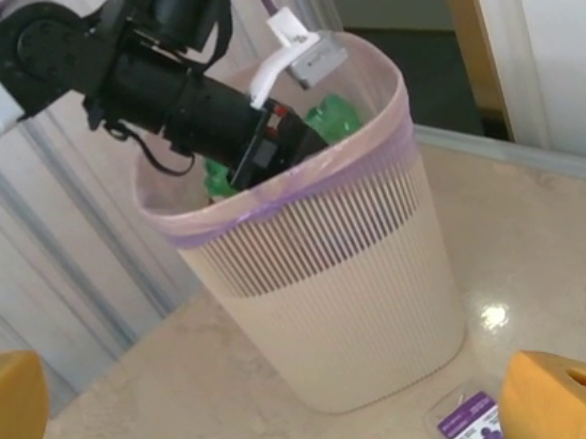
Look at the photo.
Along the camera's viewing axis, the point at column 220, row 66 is 85 centimeters out.
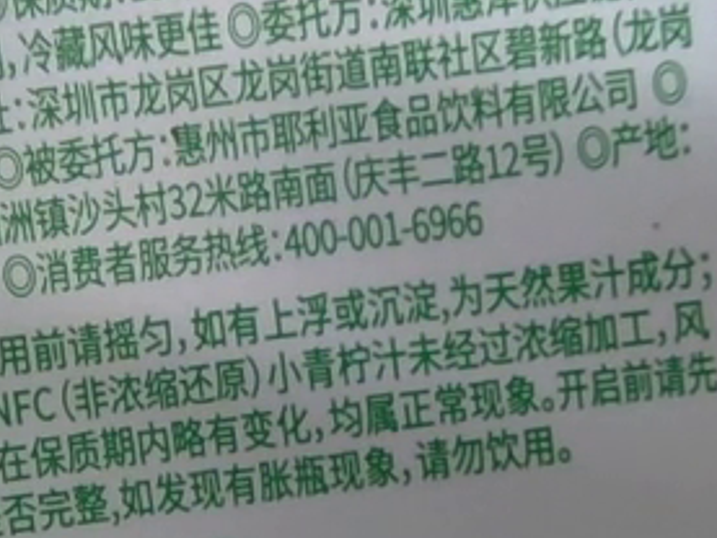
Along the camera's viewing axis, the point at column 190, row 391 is 5 centimeters out.
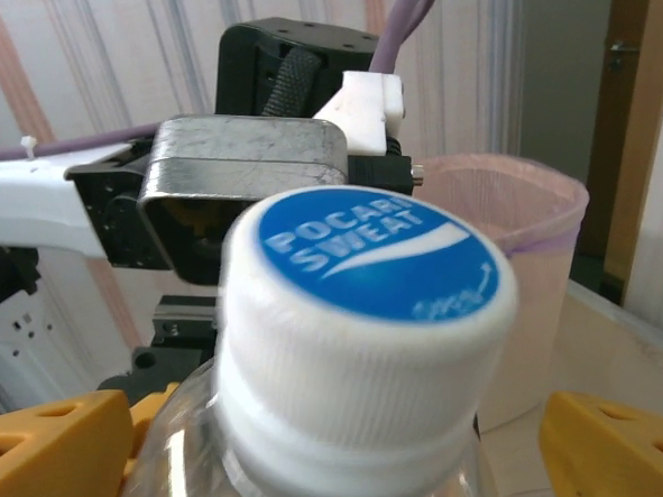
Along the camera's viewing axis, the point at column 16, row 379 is 42 centimeters out.
